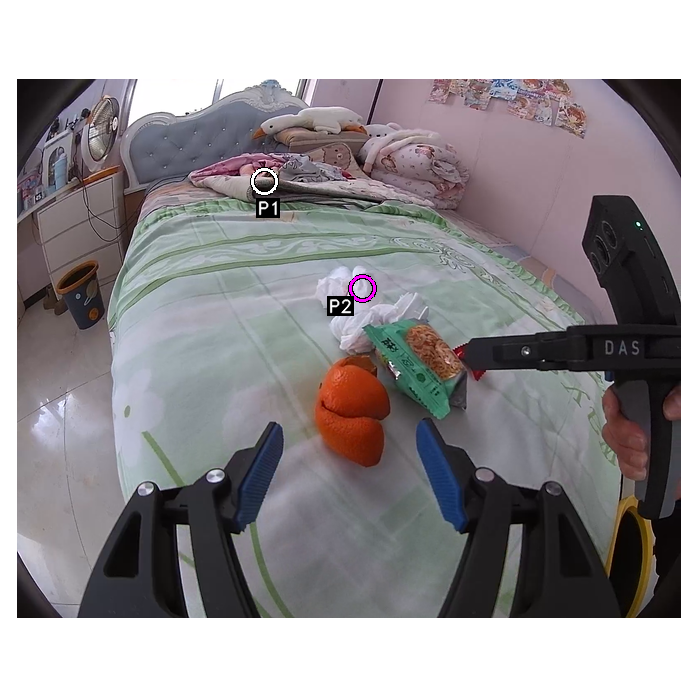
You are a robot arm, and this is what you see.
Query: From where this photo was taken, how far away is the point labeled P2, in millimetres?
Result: Approx. 222 mm.
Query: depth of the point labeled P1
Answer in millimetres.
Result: Approx. 496 mm.
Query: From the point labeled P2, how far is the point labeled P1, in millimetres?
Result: Approx. 524 mm.
